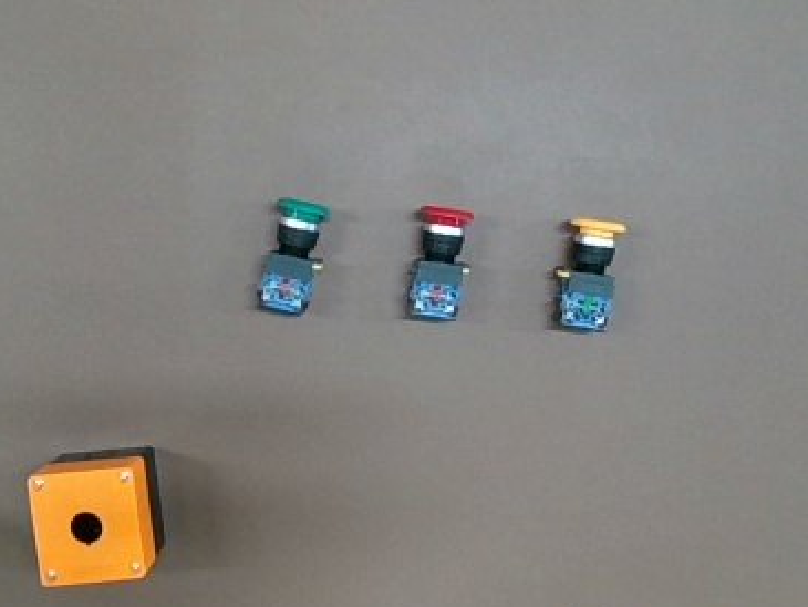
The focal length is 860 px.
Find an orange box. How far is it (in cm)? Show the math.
Location: (94, 501)
Edges: (88, 452), (104, 582)
Apparent span = sqrt((104 - 88)^2 + (582 - 452)^2) = 131 px
Real span: about 8.9 cm
Depth = focal length * real span / apparent span = 860 * 8.9 / 131 = 58.4 cm
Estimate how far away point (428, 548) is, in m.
0.648
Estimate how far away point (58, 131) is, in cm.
61.5
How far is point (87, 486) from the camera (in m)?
0.577
